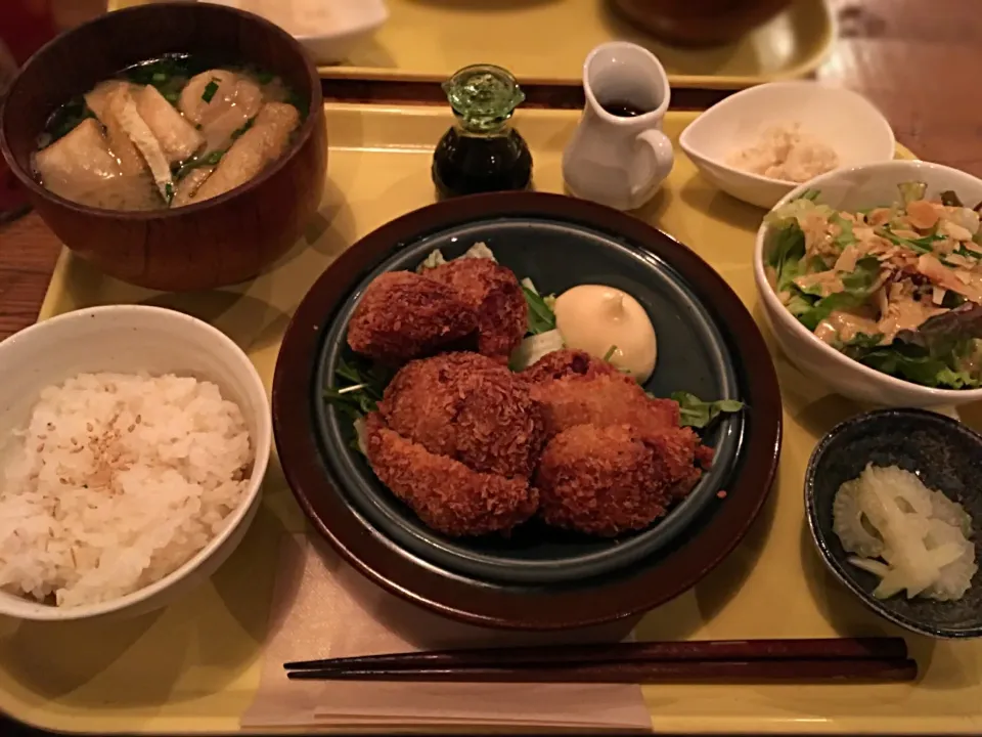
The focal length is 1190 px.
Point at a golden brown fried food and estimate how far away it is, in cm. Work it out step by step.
Position in the image: (609, 446)
Edges: (545, 356), (656, 518)
Span in the image = sqrt((656 - 545)^2 + (518 - 356)^2) = 196 px
Physical span: about 7.4 cm
Depth = focal length * physical span / span in the image = 1190 * 7.4 / 196 = 44.9 cm
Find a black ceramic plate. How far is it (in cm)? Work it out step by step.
Position in the image: (535, 553)
Edges: (277, 442), (776, 397)
Span in the image = sqrt((776 - 277)^2 + (442 - 397)^2) = 501 px
Physical span: about 19.1 cm
Depth = focal length * physical span / span in the image = 1190 * 19.1 / 501 = 45.4 cm
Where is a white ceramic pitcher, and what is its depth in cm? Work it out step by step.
Position in the image: (620, 133)
Edges: (612, 205), (630, 43)
Span in the image = sqrt((630 - 612)^2 + (205 - 43)^2) = 163 px
Physical span: about 7.6 cm
Depth = focal length * physical span / span in the image = 1190 * 7.6 / 163 = 55.5 cm
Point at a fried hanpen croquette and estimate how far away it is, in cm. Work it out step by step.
Position in the image: (458, 443)
Edges: (411, 361), (507, 529)
Span in the image = sqrt((507 - 411)^2 + (529 - 361)^2) = 193 px
Physical span: about 7.1 cm
Depth = focal length * physical span / span in the image = 1190 * 7.1 / 193 = 43.8 cm
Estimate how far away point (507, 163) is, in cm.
55.0
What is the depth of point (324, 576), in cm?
45.4
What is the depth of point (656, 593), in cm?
41.6
